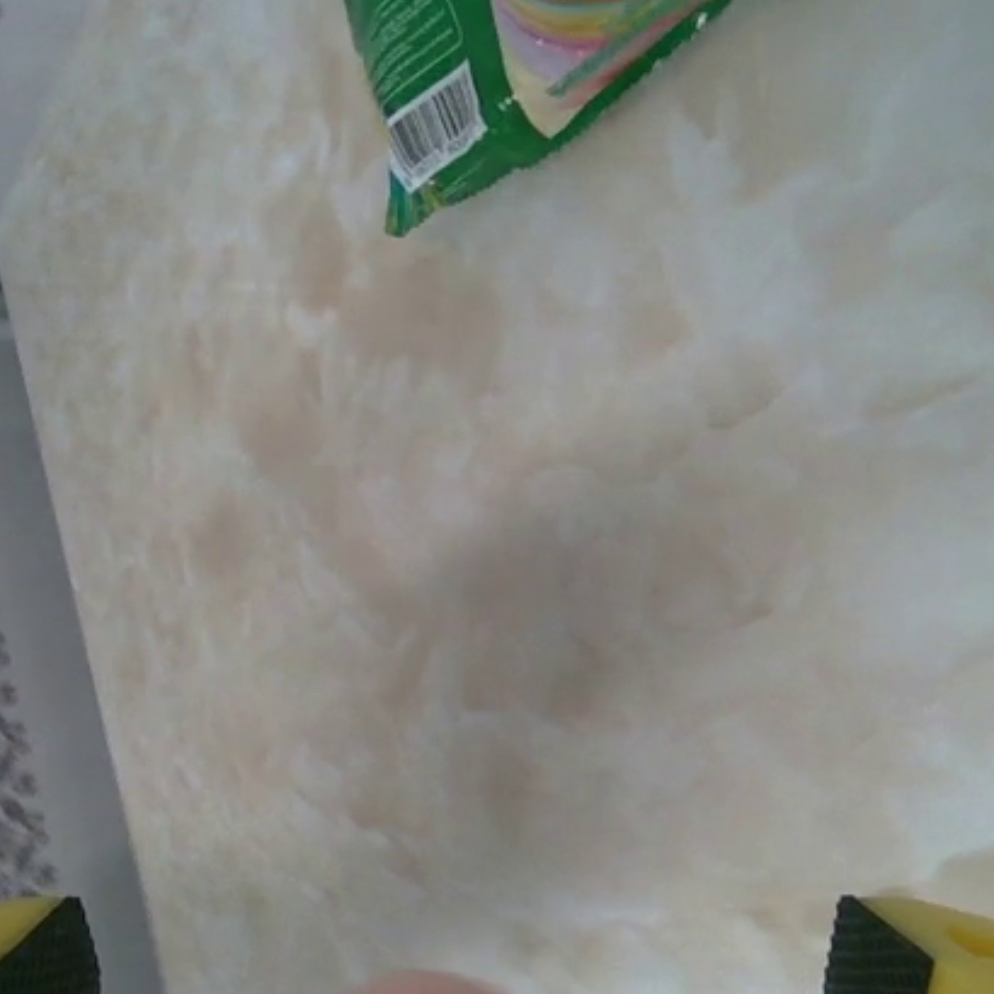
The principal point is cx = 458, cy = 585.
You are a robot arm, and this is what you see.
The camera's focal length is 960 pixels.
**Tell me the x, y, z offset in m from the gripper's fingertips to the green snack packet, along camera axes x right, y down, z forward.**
(0.007, -0.157, 0.135)

